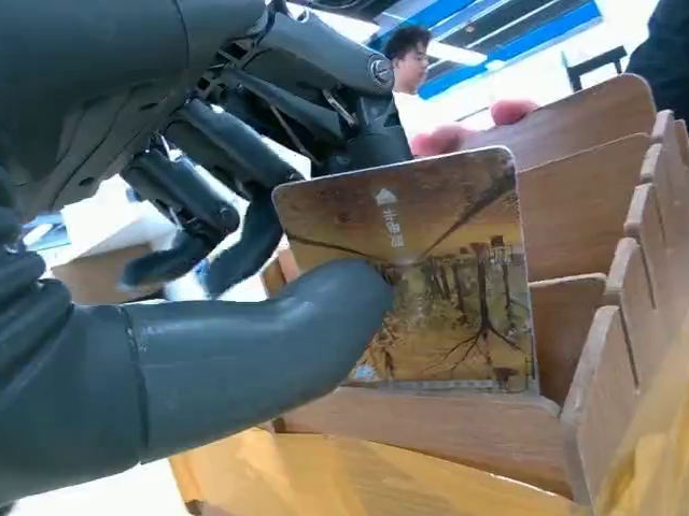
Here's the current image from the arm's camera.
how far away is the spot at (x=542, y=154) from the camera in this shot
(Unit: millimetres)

Somewhere near 206 mm.

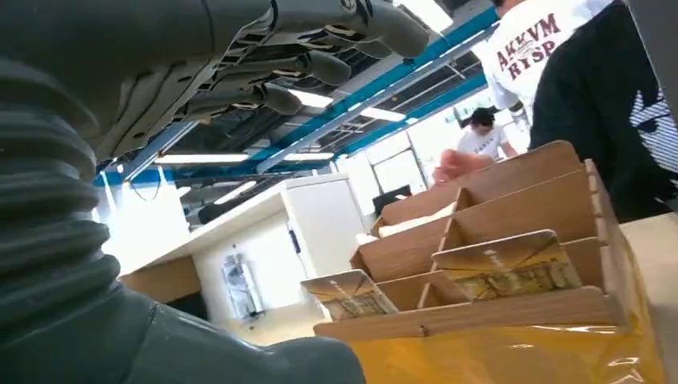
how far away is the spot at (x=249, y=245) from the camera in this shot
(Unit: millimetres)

Somewhere near 894 mm.

